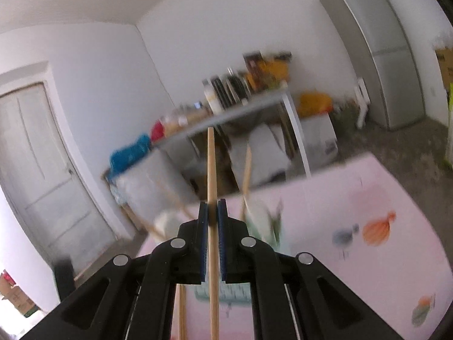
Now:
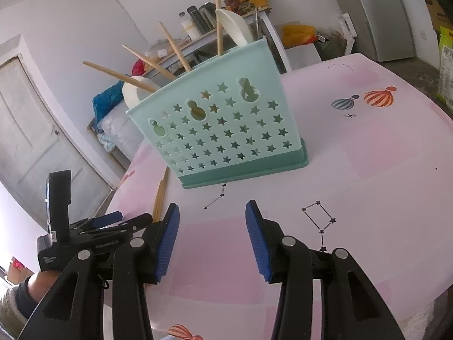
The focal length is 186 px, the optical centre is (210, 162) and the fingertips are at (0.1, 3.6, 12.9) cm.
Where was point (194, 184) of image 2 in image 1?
[205, 298]
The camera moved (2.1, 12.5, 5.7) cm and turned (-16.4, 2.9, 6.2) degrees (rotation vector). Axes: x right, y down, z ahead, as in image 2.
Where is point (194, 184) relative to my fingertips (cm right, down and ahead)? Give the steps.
Same point in image 1: (205, 298)
Lens distortion: too large to triangulate
Depth ≈ 26.4 cm
Right of the camera = (x - centre x) × depth / focal length = (194 - 210) × 26.4 / 186 = -2.3 cm
Down from the camera = (y - centre y) × depth / focal length = (184 - 162) × 26.4 / 186 = 3.1 cm
Offset = (right, down, depth) - fingertips = (-2.3, 3.1, 26.4) - (0.1, 3.6, 12.9) = (-2.4, -0.5, 13.5) cm
Between the fingers? no
